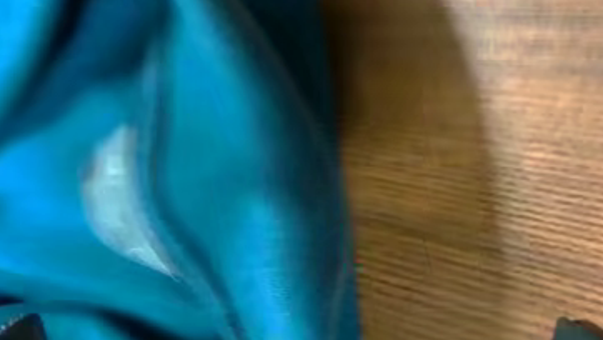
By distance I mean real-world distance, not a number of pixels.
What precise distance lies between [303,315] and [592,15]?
0.097 meters

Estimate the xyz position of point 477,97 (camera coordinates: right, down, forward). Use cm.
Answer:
(4.7, -1.9, 14.2)

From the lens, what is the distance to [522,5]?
0.433ft

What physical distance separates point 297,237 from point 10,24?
9.3 cm

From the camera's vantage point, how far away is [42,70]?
144mm

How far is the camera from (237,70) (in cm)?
12.1

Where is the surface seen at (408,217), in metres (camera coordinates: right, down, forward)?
(0.031, 0.014, 0.158)

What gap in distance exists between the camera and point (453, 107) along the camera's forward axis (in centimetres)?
14.6

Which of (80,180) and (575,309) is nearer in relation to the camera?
(575,309)

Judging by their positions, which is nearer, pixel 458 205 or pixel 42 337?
pixel 42 337

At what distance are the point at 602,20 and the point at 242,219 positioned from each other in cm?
9.6

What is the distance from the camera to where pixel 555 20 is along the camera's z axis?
12.8cm

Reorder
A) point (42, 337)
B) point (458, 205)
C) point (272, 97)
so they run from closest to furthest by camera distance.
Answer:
point (42, 337) → point (272, 97) → point (458, 205)

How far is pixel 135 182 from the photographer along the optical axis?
0.467 feet

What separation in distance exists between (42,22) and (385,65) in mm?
93

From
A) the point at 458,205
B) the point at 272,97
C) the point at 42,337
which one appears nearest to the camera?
the point at 42,337

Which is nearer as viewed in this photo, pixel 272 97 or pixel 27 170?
pixel 272 97

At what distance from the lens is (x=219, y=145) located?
0.419 ft

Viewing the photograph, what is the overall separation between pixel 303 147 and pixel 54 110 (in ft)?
0.242

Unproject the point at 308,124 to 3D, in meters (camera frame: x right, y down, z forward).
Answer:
(0.002, -0.011, 0.130)

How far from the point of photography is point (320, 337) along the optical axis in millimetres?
126

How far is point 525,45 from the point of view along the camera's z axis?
0.436ft

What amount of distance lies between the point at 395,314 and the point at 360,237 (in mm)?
25
